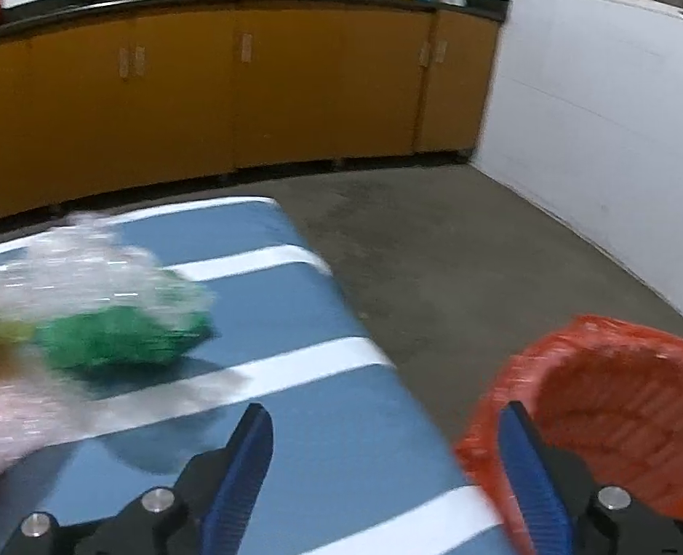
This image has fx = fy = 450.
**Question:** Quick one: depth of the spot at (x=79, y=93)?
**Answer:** About 1252mm.

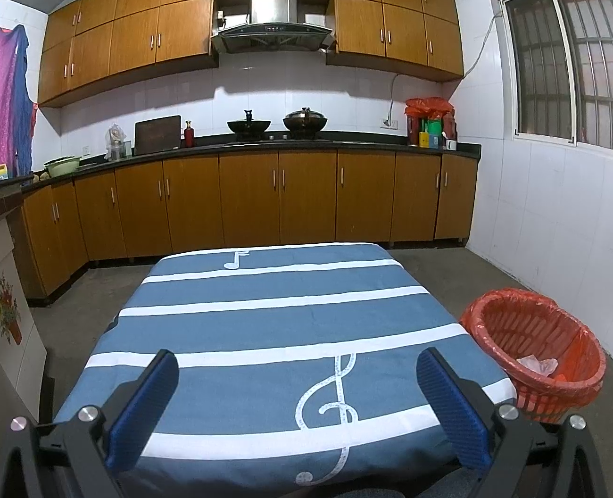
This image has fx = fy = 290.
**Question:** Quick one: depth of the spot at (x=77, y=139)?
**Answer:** About 1869mm.

